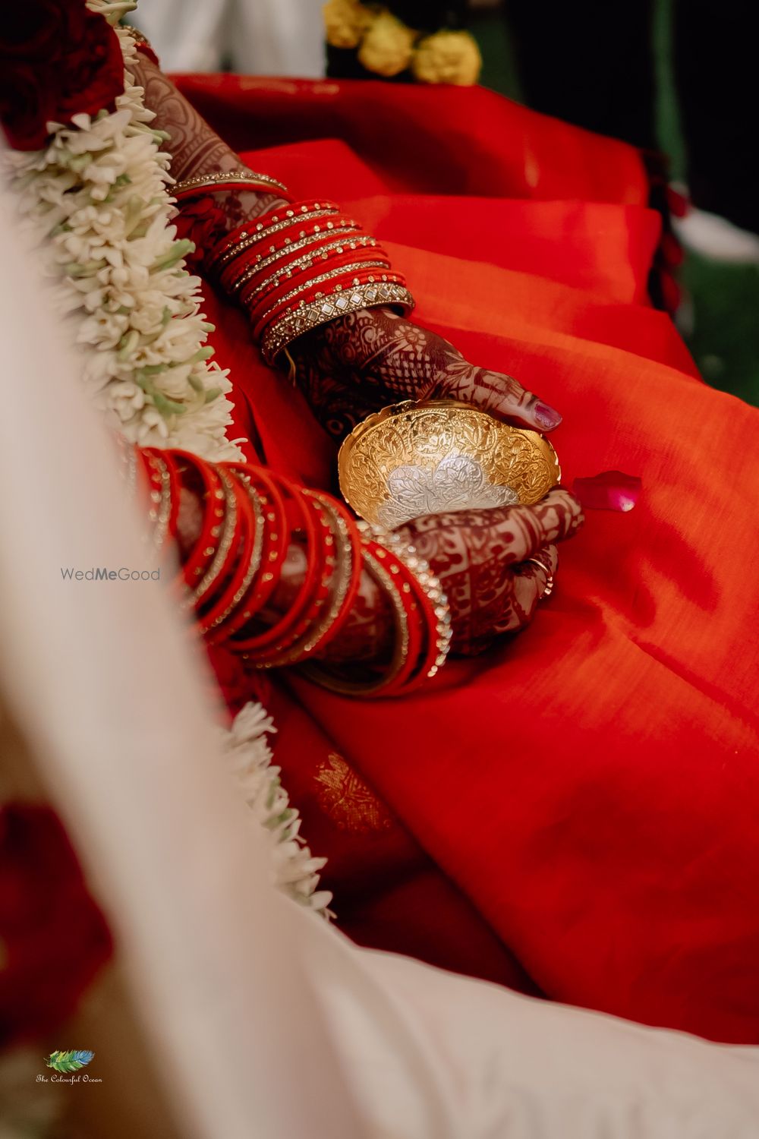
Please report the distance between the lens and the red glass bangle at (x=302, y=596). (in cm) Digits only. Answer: 36.5
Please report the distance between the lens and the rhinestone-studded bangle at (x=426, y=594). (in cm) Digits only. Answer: 38.4
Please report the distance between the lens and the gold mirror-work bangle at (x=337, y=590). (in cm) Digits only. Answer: 37.0
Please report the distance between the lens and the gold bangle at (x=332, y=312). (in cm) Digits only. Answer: 49.6
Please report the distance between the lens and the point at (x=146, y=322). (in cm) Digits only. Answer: 41.3
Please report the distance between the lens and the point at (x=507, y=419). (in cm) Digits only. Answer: 50.7
